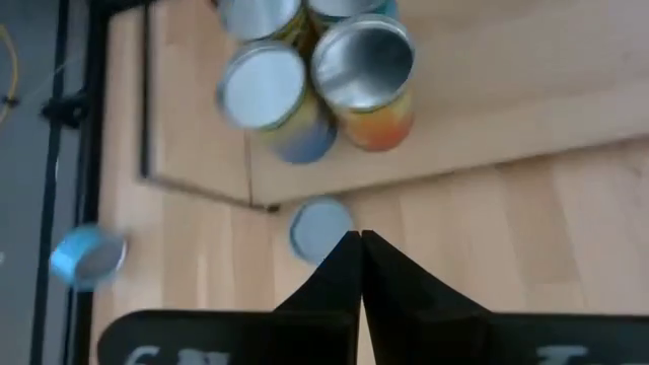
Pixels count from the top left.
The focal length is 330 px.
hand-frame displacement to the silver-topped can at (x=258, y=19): left: 6.2 centimeters, then up: 8.9 centimeters, then forward: 17.3 centimeters
